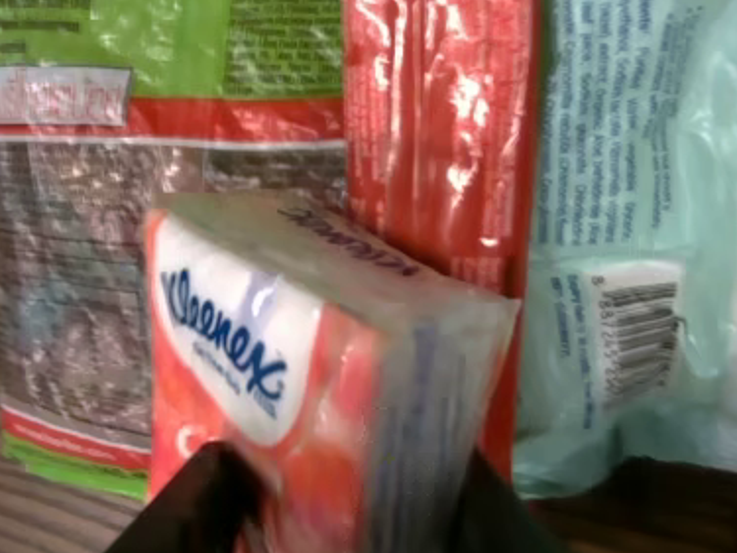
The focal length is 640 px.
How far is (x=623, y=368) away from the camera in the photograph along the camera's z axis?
0.341ft

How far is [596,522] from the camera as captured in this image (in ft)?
0.445

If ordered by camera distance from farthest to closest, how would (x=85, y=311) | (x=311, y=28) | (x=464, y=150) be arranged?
(x=85, y=311)
(x=311, y=28)
(x=464, y=150)

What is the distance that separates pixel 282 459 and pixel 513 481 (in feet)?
0.170

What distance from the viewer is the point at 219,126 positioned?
0.117 meters

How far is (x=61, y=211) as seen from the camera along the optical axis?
0.130 meters

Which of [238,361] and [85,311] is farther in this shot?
[85,311]

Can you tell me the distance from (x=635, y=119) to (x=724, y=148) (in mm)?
12

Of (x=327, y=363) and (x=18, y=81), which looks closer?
(x=327, y=363)

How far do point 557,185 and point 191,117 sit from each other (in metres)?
0.068

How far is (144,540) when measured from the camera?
6.5cm

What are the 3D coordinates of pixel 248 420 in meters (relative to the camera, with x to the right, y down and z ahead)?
(-0.015, 0.018, 0.082)

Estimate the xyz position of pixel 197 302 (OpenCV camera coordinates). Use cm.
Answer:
(-2.4, 0.4, 8.8)

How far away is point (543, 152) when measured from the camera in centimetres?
9.2

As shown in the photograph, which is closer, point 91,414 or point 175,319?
point 175,319

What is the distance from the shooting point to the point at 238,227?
0.301 feet

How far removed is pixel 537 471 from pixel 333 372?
5.9 cm

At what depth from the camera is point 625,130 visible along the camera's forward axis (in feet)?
0.301

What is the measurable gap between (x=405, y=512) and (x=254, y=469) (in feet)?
0.070

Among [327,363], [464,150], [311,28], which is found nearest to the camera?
[327,363]

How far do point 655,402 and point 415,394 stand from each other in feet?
0.188

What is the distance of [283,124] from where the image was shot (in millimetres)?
115

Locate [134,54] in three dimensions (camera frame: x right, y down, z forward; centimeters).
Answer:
(-4.6, -4.3, 12.0)
